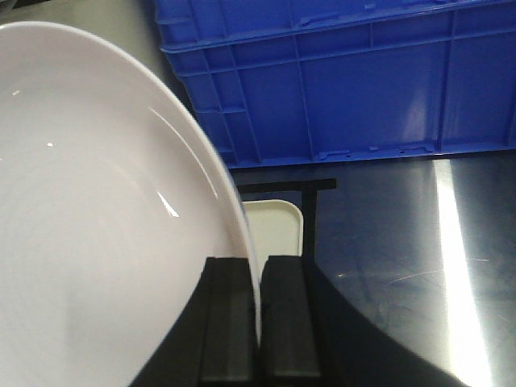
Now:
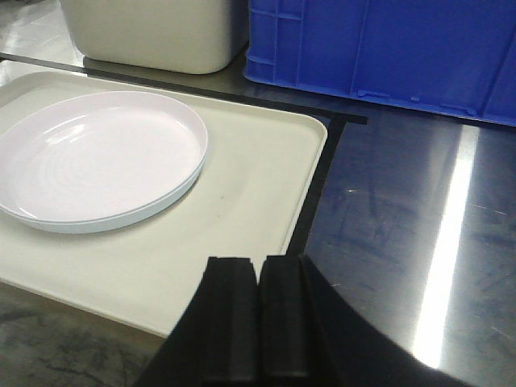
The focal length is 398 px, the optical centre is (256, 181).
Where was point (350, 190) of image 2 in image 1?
[339, 275]
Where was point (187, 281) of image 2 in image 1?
out of view
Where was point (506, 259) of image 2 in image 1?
[504, 314]
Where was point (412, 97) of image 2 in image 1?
[371, 148]
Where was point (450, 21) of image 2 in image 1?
[384, 78]
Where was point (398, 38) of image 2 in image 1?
[341, 102]
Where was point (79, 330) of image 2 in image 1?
out of view
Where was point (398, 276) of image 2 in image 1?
hidden
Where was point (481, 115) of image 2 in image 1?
[440, 149]
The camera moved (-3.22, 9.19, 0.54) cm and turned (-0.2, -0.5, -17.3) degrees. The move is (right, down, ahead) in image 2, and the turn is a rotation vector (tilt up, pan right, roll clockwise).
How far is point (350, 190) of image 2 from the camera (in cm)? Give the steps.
In image 1: (339, 275)
Lens distortion: small
Corrected for the turn = (339, 275) rotated by (0.2, 0.5, 17.3) degrees = (311, 295)
Parallax in y = 295 - 190 = 105 px
Pixels from centre = 295 - 181 = 114 px
Depth = (focal length * move down - pixels from centre * move ahead) / parallax = (398 * 9.19 - 114 * 0.54) / 105 = (3657.62 - 61.56) / 105 = 3596.06 / 105 = 34.2 cm
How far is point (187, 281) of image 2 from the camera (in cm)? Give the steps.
In image 1: out of view, so can't triangulate
Depth: about 27.1 cm
